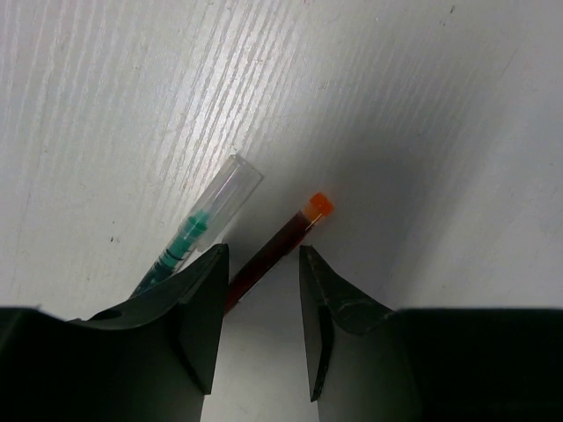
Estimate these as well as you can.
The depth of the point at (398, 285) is 153 mm.
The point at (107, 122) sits 140 mm from the camera.
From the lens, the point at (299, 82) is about 133 mm away.
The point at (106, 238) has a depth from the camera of 154 mm.
